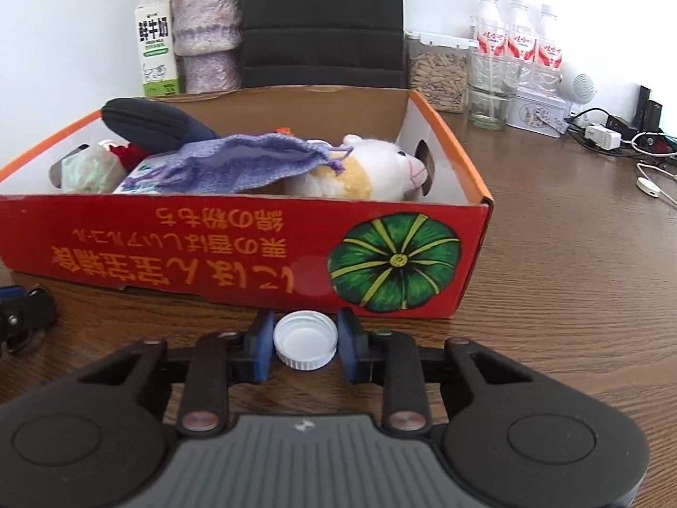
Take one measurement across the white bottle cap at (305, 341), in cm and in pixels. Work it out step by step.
Real span ≈ 2.6 cm
Edge pixels: (305, 310), (305, 371)
Span in pixels = 371 − 310 = 61 px
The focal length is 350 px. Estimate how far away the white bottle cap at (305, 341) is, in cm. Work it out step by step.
Distance from the camera = focal length × real span ÷ span in pixels = 350 × 2.6 ÷ 61 = 14.9 cm
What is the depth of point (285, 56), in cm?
51.1
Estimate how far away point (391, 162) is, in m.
0.22
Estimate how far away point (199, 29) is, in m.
0.49
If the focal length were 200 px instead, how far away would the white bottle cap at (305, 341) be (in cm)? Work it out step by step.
Distance from the camera = focal length × real span ÷ span in pixels = 200 × 2.6 ÷ 61 = 8.5 cm
